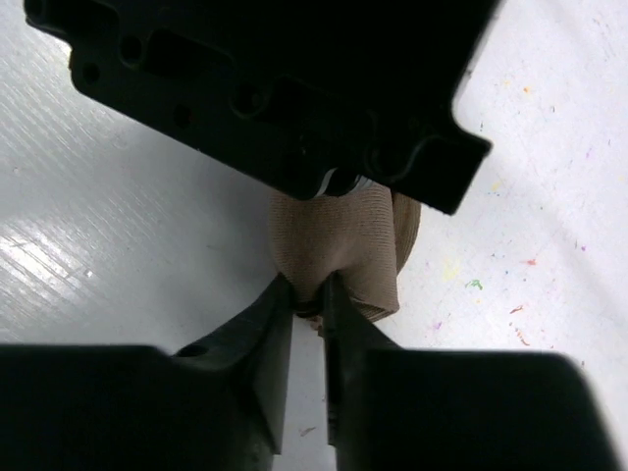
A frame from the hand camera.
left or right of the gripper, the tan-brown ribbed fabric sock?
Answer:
right
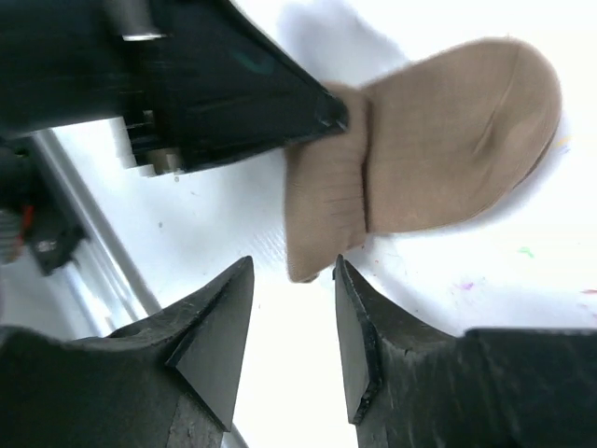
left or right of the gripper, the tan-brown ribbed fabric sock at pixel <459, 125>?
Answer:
right
